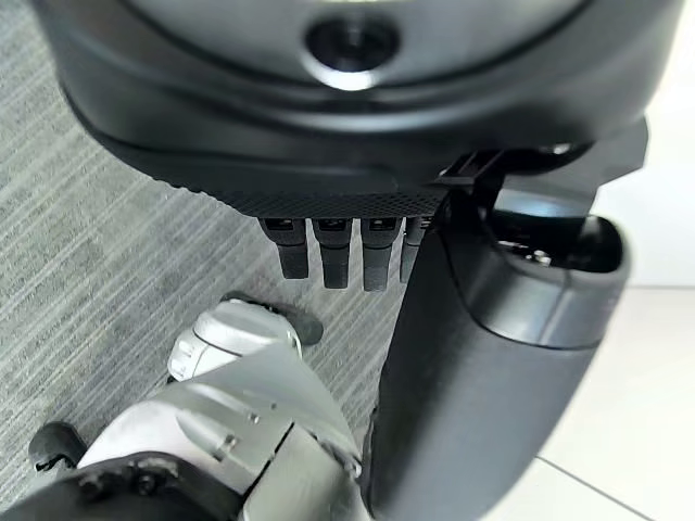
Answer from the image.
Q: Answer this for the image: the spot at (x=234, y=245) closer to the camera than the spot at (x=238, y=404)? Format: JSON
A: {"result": false}
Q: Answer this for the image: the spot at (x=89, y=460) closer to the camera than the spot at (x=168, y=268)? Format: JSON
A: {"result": true}
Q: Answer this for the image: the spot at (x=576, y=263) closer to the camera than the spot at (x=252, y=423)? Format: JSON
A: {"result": true}
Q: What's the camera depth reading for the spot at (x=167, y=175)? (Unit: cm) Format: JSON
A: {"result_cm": 6}
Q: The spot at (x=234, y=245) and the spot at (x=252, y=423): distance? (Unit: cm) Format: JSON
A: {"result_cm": 46}
